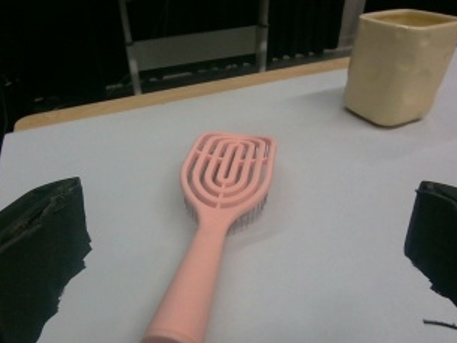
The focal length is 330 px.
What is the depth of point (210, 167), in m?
0.264
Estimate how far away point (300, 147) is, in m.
0.352
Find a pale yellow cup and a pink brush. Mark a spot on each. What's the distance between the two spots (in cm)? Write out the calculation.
Pale yellow cup: at (406, 41), depth ≈ 31.8 cm
Pink brush: at (228, 167), depth ≈ 27.0 cm
Gap in the image plane ≈ 21.8 cm
Depth gap = 31.8 - 27.0 = 4.8 cm
Straight-line distance = sqrt(gap in the image plane^2 + depth gap^2) = sqrt(21.8^2 + 4.8^2) = 22.3 cm
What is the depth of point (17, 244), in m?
0.063
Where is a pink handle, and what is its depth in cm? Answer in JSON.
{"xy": [173, 340], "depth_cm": 14.9}
